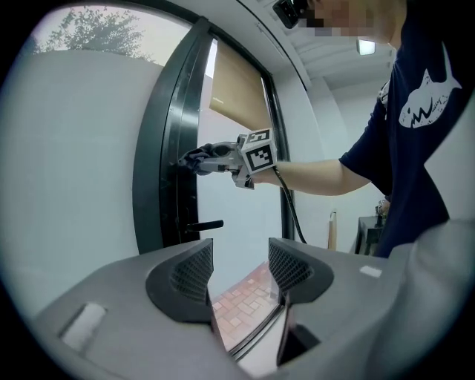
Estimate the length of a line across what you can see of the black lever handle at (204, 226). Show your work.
Real span ≈ 11.8 cm
Edges: (185, 229), (224, 224)
Apparent span = sqrt((224 - 185)^2 + (229 - 224)^2) = 39 px
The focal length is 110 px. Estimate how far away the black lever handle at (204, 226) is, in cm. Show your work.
Distance = focal length * real span / apparent span = 110 * 11.8 / 39 = 33.3 cm
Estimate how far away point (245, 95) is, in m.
0.604
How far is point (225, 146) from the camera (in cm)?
29.1
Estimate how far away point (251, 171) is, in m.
0.251
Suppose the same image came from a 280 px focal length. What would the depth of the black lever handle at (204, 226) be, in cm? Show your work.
Distance = focal length * real span / apparent span = 280 * 11.8 / 39 = 84.7 cm
